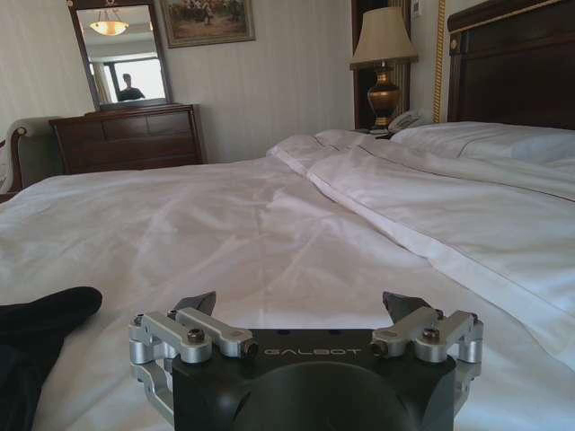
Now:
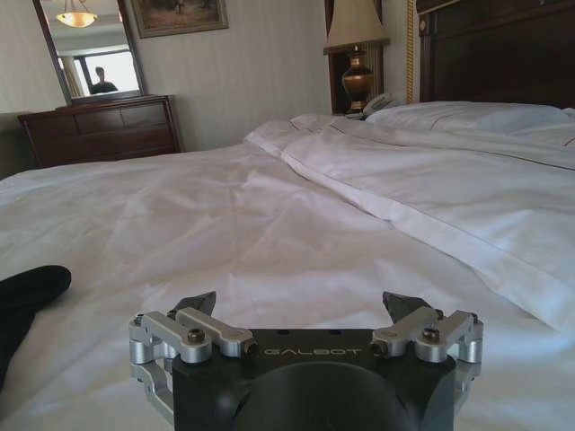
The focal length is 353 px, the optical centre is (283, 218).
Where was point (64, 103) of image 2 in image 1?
[92, 109]
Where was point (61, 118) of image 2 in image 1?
[89, 124]
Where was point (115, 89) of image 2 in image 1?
[142, 96]
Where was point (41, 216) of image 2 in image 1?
[69, 228]
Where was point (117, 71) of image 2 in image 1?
[144, 78]
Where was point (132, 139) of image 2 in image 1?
[156, 146]
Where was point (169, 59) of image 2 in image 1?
[195, 69]
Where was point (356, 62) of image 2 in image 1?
[382, 78]
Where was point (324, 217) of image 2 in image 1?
[355, 247]
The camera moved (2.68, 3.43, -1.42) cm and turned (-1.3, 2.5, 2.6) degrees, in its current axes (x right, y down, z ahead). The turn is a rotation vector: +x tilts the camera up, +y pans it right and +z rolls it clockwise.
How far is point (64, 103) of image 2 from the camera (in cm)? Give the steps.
Same point in image 1: (92, 109)
Lens distortion: small
Without the rotation = (92, 109) rotated by (1.3, -2.5, -2.6) degrees = (65, 107)
Parallax in y = 107 - 103 = 4 px, too small to triangulate
Depth by eye ~ 319.3 cm
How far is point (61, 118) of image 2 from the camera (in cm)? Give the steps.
Same point in image 1: (89, 124)
Lens distortion: small
Without the rotation = (89, 124) rotated by (1.3, -2.5, -2.6) degrees = (63, 122)
Parallax in y = 122 - 118 = 4 px, too small to triangulate
Depth by eye ~ 280.8 cm
